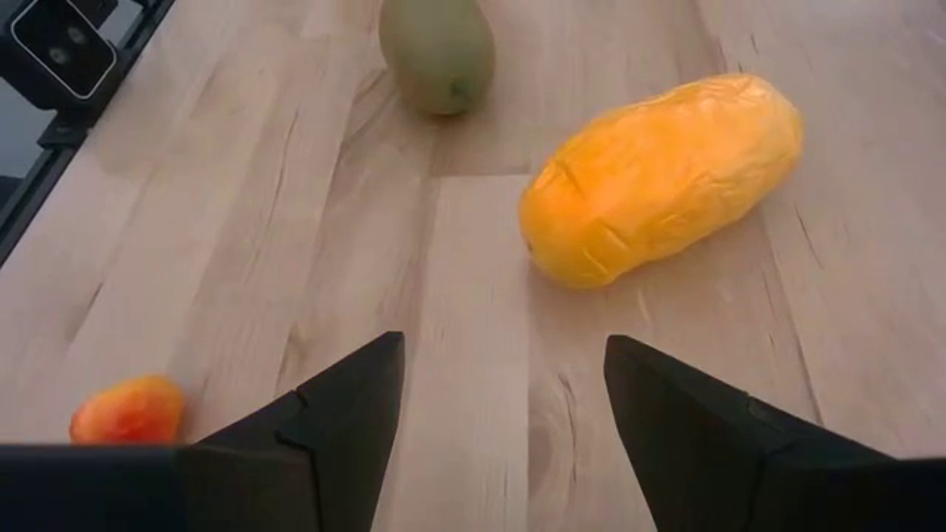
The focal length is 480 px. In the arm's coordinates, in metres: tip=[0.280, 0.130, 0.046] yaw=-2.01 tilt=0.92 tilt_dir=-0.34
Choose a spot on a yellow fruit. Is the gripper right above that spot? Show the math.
Yellow fruit: at (661, 176)
Spot straight below the gripper: (524, 417)
Offset right in the picture ~ 0.047 m
Offset up in the picture ~ 0.058 m
Picture right, in the arm's axes = (cos(yaw), sin(yaw)) = (cos(-2.01), sin(-2.01)) = (-0.425, -0.905)
Picture up, in the arm's axes = (-sin(yaw), cos(yaw)) = (0.905, -0.425)
Move = offset right * picture right + offset up * picture up = 0.047 * (-0.425, -0.905) + 0.058 * (0.905, -0.425) = (0.033, -0.067) m
New position = tip + move = (0.280, 0.130) + (0.033, -0.067) = (0.313, 0.063) m
Length of the move = sqrt(0.033**2 + (-0.067)**2) = 0.075 m
Lined up (within 0.02 m)? 0.075 >= 0.02, so no
